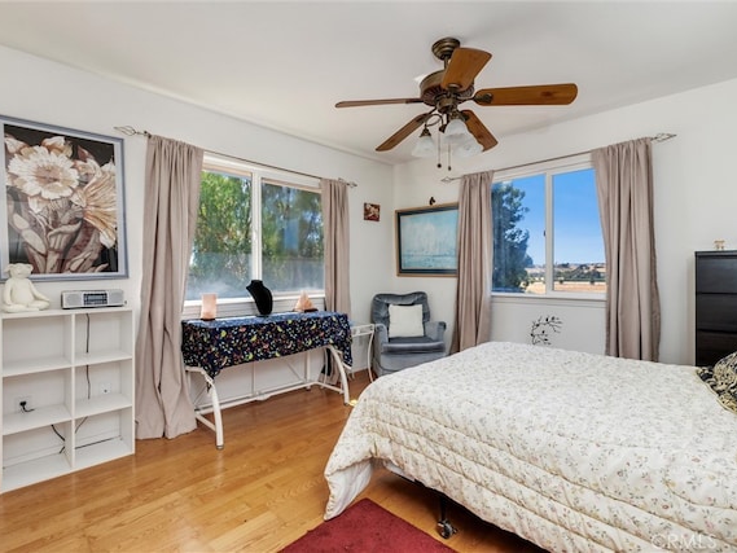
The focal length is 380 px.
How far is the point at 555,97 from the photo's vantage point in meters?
1.98

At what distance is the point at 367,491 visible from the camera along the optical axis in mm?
2098

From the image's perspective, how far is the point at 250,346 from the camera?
2811 mm

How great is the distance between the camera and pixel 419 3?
6.22 ft

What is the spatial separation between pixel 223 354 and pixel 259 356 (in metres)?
0.29

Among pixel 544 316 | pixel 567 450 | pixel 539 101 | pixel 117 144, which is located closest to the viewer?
pixel 567 450

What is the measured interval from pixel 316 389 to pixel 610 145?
11.2 ft

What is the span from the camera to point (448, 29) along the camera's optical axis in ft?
6.90

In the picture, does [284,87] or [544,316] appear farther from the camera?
[544,316]

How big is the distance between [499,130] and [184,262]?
3.08 metres

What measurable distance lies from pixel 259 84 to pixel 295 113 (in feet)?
1.77

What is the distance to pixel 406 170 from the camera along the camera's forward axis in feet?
15.5

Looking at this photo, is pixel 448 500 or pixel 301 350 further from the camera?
pixel 301 350

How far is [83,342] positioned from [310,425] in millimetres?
1694

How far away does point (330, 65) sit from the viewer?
8.04ft

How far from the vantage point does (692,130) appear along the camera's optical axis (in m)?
2.88

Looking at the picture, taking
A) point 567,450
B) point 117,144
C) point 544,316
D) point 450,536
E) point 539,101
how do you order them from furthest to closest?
point 544,316
point 117,144
point 539,101
point 450,536
point 567,450

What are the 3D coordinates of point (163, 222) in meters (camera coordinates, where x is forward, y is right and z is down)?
(2.77, -1.51, -0.40)

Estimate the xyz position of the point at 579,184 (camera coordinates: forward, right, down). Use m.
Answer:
(3.49, 1.91, -0.83)

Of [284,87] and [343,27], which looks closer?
[343,27]

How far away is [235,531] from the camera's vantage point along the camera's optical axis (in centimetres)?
175

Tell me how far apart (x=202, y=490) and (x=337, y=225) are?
2.65 meters

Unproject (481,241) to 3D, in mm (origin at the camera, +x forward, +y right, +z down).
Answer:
(3889, 1143, -356)
